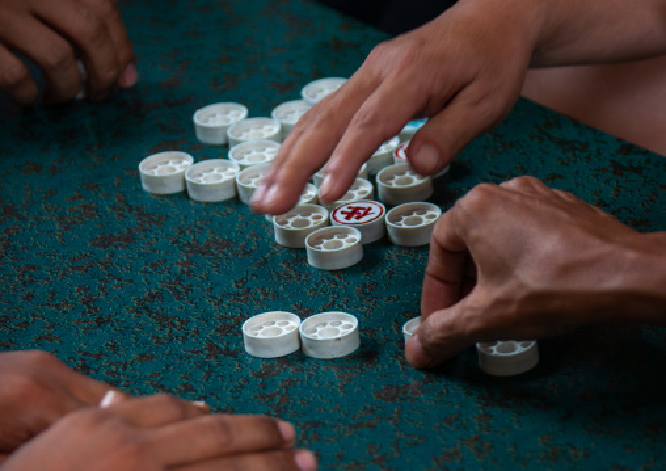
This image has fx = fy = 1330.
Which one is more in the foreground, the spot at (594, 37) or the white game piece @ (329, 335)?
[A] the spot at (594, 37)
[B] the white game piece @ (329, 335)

[B]

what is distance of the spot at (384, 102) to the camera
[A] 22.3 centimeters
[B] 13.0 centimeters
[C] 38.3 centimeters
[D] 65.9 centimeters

[D]

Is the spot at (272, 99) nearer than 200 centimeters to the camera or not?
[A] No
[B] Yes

[B]

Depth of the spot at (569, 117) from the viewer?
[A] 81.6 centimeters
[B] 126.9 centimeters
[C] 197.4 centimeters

[A]

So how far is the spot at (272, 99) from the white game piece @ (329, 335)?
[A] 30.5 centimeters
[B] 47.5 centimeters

[A]

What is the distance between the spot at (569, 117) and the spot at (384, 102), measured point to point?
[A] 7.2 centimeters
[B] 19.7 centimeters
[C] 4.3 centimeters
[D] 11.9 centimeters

[B]

